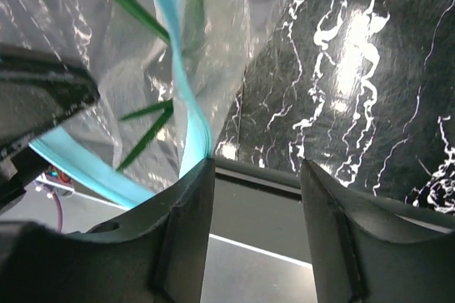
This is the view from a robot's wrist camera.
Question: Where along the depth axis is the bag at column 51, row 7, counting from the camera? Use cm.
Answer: The bag sits about 38.1 cm away.

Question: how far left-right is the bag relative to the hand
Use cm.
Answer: Roughly 24.5 cm to the left for the bag.

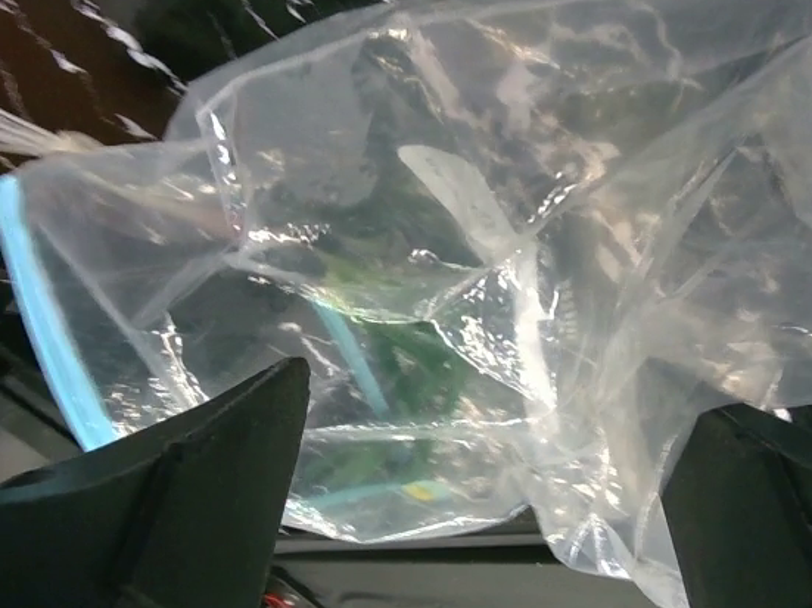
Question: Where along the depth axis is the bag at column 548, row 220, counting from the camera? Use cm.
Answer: The bag sits about 19.0 cm away.

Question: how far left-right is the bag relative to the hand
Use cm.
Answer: Roughly 2.6 cm to the right for the bag.

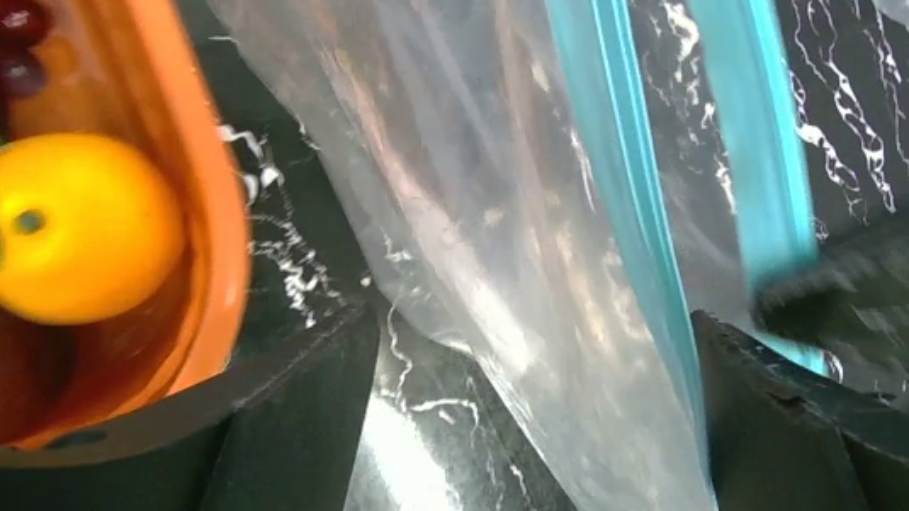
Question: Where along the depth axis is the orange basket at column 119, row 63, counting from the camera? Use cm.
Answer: The orange basket sits about 27.0 cm away.

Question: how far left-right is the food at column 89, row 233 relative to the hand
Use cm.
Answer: Roughly 13.9 cm to the left for the food at column 89, row 233.

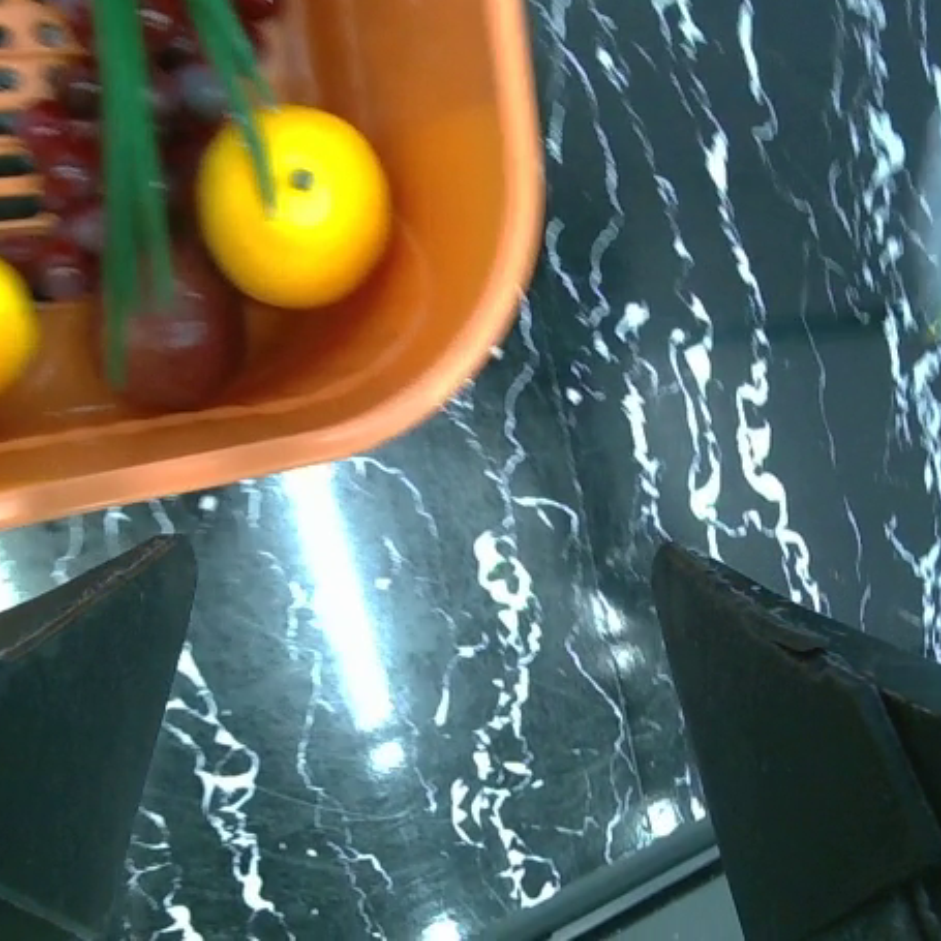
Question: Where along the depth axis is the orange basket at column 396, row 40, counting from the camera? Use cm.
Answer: The orange basket at column 396, row 40 sits about 26.8 cm away.

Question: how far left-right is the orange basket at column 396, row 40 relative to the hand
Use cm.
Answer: Roughly 1.2 cm to the left for the orange basket at column 396, row 40.

